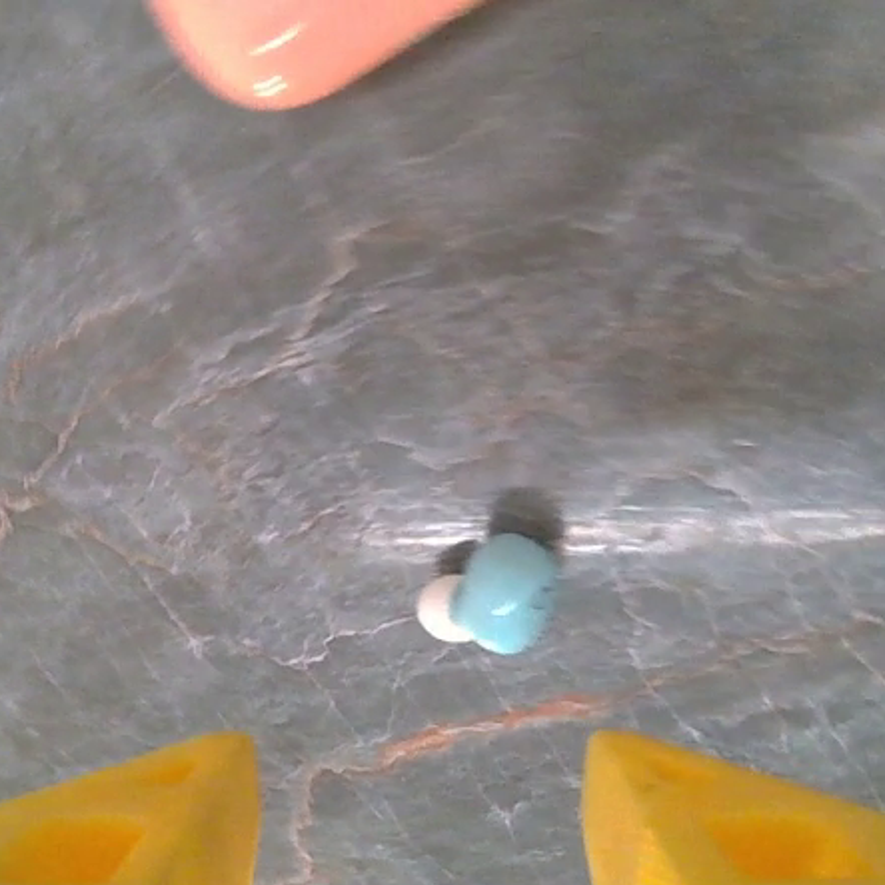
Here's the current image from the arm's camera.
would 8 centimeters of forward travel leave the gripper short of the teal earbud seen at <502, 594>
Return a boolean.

False

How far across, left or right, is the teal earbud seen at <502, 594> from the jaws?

Right: 14 millimeters

